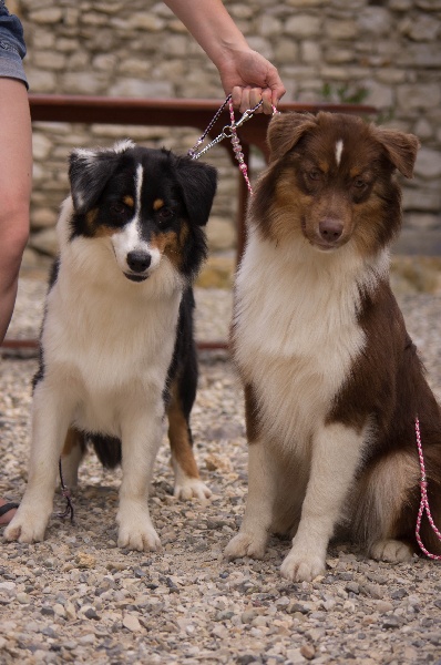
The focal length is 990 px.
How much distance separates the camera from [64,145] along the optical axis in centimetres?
1030

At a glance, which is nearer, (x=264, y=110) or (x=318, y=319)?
(x=318, y=319)

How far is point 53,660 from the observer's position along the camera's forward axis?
235cm

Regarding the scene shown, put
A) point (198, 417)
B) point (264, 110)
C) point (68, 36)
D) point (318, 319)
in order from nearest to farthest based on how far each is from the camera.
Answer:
point (318, 319), point (264, 110), point (198, 417), point (68, 36)

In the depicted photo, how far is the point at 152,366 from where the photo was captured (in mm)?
3301

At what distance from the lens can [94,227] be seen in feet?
10.4

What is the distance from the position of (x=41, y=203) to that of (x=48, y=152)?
533 millimetres

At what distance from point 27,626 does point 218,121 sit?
11.7 feet

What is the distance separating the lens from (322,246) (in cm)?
282

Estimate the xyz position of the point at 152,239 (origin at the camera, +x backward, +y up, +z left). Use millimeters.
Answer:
(-3088, 290, 213)

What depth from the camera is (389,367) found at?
9.78ft

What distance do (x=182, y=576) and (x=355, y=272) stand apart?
1061mm

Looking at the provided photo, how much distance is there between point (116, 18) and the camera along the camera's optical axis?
10117 mm

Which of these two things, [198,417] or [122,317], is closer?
[122,317]

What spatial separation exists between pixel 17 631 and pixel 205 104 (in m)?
3.51

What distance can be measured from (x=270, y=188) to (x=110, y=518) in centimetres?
139

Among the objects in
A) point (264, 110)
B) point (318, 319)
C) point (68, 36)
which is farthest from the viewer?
point (68, 36)

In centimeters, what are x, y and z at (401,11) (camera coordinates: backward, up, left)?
(-1034, 336, -190)

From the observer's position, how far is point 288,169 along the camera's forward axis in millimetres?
2904

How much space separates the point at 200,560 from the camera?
317 centimetres

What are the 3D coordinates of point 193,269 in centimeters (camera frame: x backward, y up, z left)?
(-332, 21, 9)

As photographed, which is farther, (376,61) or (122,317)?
(376,61)

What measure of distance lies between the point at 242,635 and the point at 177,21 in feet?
28.0
